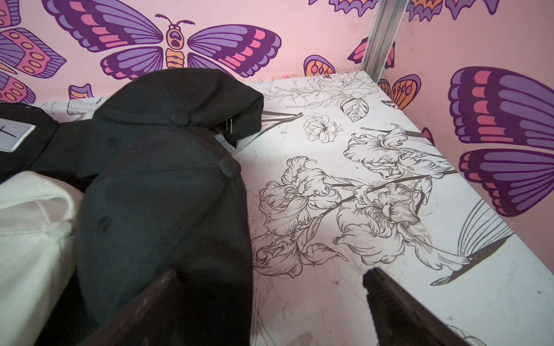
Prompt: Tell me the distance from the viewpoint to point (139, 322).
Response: 6.8 cm

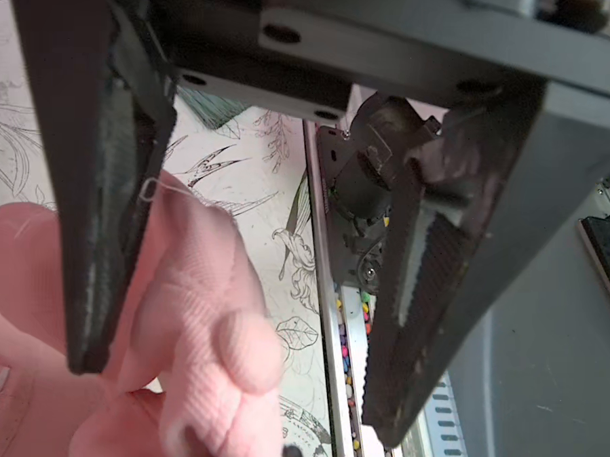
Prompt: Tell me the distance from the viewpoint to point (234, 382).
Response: 8.4 cm

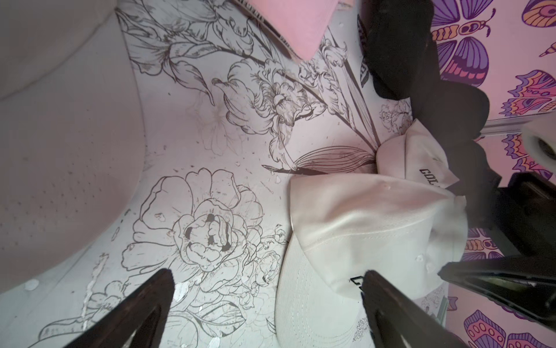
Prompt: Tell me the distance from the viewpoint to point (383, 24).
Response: 25.4 cm

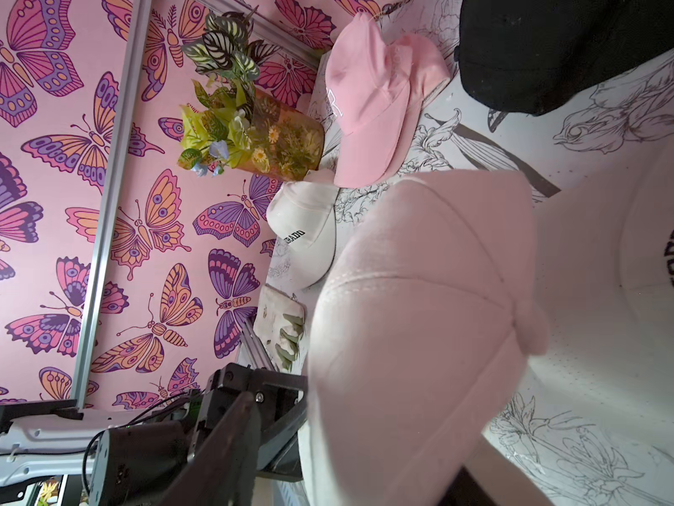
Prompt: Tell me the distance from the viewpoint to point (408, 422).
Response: 6.7 cm

